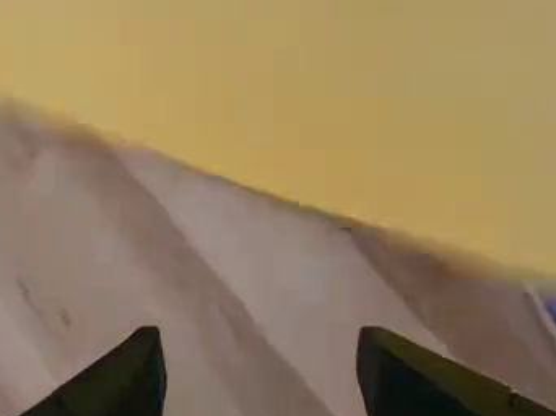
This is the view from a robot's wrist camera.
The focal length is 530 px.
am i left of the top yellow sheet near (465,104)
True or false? True.
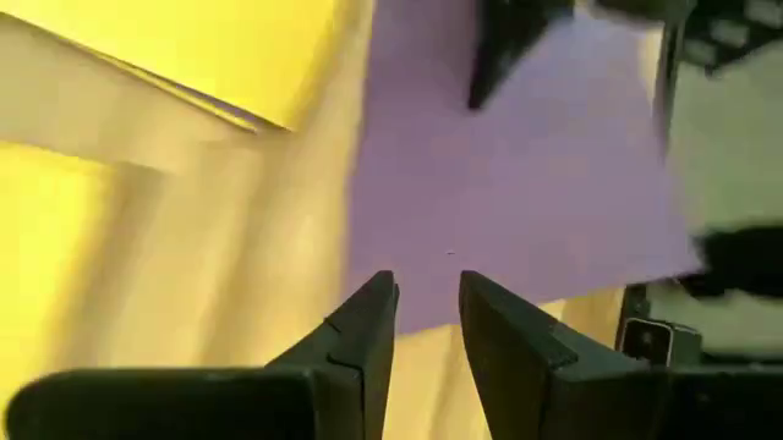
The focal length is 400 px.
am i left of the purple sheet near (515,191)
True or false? True.
